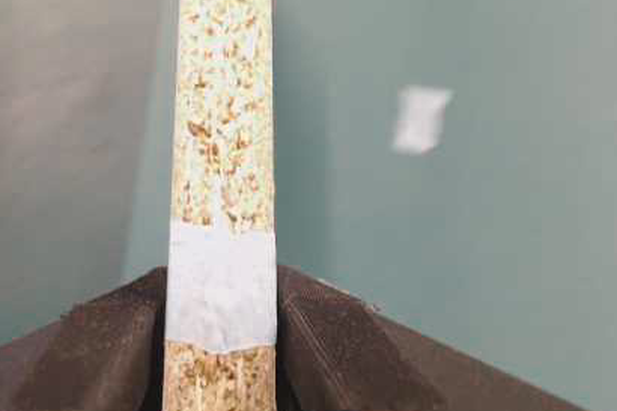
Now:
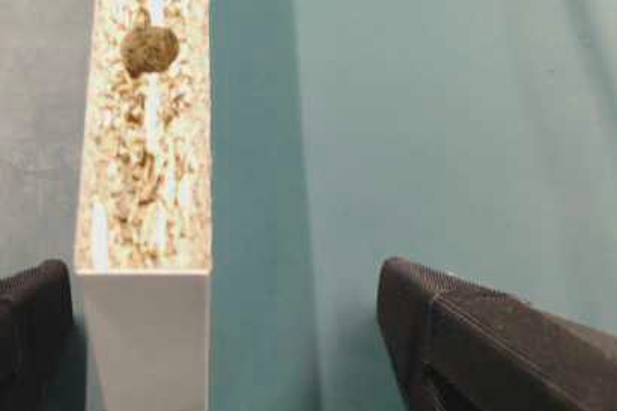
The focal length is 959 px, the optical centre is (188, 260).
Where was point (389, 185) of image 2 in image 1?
[567, 247]
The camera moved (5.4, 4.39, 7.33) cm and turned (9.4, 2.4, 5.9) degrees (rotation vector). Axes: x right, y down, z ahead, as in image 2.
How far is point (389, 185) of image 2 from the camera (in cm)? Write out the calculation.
In image 1: (567, 247)
Lens distortion: small
Corrected for the turn = (567, 247) rotated by (-9.4, -2.4, -5.9) degrees = (529, 367)
Disparity in y = 367 - 185 = 182 px
Pixels from centre = 367 - 260 = 107 px
Depth = (focal length * move down - pixels from centre * move ahead) / disparity = (959 * 4.39 - 107 * 7.33) / 182 = (4210.01 - 784.31) / 182 = 3425.7 / 182 = 18.8 cm
